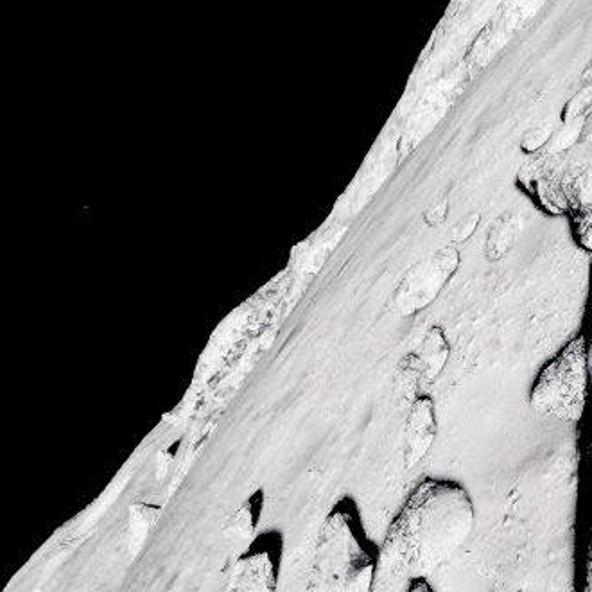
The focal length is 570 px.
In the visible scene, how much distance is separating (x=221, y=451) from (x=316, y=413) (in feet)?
14.1

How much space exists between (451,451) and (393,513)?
0.87 metres

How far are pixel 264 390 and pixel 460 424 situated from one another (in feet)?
23.2

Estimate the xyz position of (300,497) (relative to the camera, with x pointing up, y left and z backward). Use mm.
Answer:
(-2515, -132, -8070)

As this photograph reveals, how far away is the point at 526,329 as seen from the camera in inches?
231

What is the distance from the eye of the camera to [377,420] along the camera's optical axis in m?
7.35

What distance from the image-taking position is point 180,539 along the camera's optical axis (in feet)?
38.7

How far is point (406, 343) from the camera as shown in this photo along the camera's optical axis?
779cm

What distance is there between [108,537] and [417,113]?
76801mm

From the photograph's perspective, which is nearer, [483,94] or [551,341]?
[551,341]

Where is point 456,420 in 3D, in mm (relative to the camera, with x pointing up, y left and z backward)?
(-1239, -1688, -6079)

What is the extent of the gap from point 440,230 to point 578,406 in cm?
457

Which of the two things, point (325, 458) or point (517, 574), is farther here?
point (325, 458)

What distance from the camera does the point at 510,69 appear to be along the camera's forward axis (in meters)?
10.3

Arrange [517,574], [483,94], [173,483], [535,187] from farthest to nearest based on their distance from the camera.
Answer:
1. [173,483]
2. [483,94]
3. [535,187]
4. [517,574]

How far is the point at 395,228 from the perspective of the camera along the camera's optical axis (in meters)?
10.9

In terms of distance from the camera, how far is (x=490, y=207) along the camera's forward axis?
789 cm

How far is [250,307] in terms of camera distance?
20.8m

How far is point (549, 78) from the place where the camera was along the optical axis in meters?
8.61

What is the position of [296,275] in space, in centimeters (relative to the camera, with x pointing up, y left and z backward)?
(76, -13, -1863)

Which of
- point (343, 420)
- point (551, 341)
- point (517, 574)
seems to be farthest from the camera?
point (343, 420)

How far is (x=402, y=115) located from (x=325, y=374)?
9.31m

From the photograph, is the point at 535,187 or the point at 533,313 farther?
the point at 535,187
